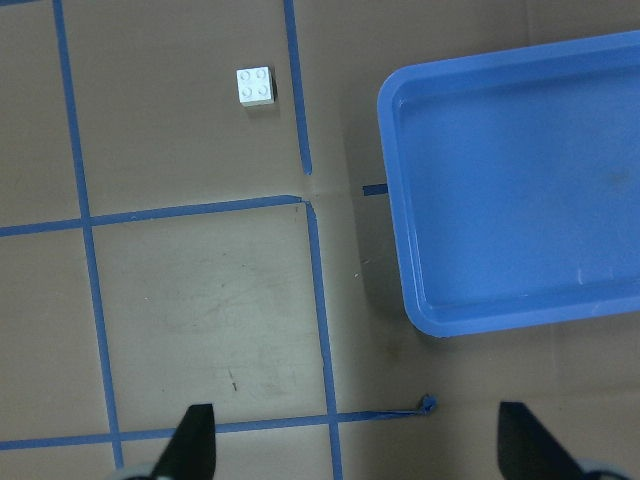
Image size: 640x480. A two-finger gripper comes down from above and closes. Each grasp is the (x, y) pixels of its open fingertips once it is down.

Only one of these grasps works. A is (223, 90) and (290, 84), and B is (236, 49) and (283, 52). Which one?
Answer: A

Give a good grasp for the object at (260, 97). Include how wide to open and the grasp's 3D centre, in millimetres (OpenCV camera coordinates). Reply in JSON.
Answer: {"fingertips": [[230, 92], [283, 84]], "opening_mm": 55, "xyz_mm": [-67, -157, 475]}

